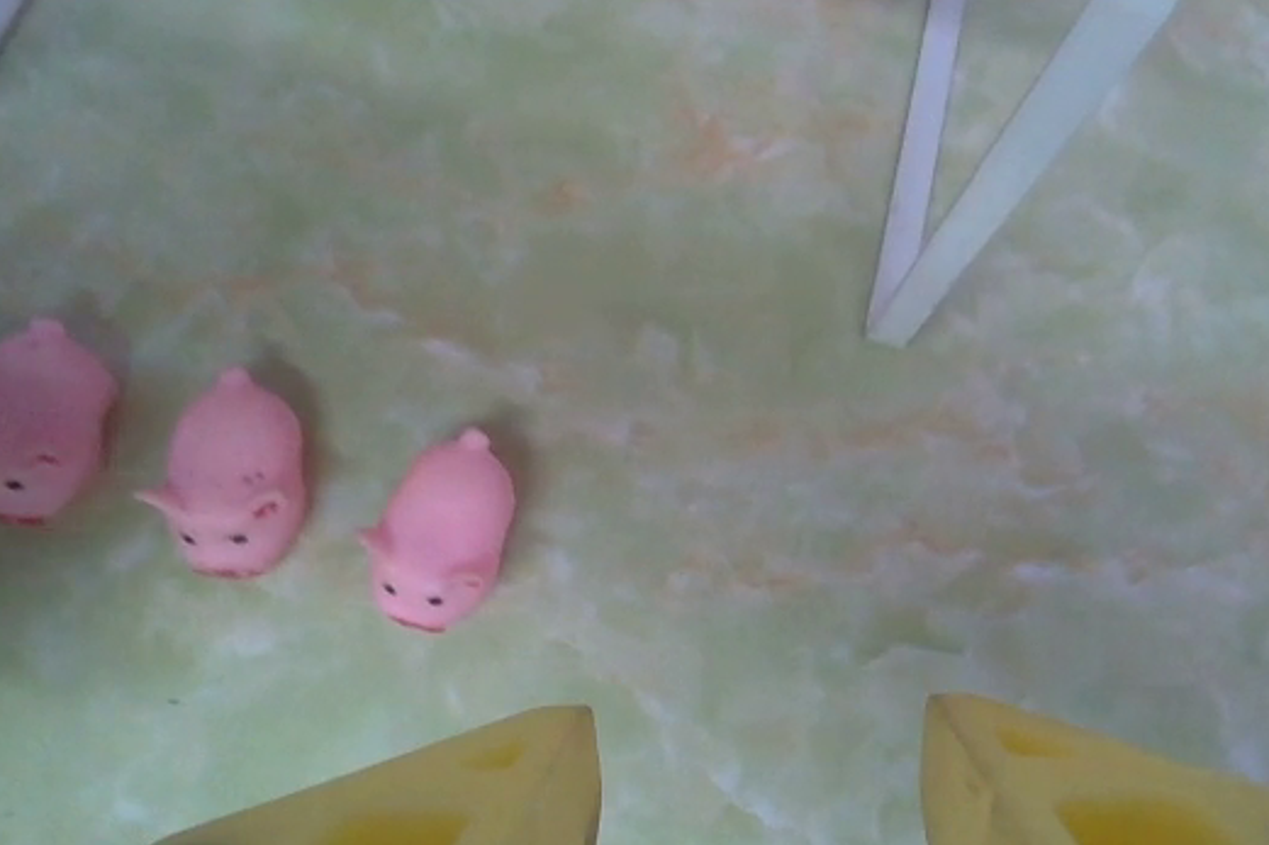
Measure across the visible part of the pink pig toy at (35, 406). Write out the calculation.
Actual size ≈ 5.0 cm
Opposite edges: (6, 522), (58, 322)
Size in pixels = √((58 − 6)² + (522 − 322)²) = 207 px
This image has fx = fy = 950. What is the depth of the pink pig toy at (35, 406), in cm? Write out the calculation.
Depth = focal length × actual size ÷ size in pixels = 950 × 5.0 ÷ 207 = 22.9 cm
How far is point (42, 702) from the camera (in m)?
0.226
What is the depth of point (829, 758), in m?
0.245
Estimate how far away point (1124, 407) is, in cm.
28.8
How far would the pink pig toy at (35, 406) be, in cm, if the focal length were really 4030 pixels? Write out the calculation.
Depth = focal length × actual size ÷ size in pixels = 4030 × 5.0 ÷ 207 = 97.3 cm
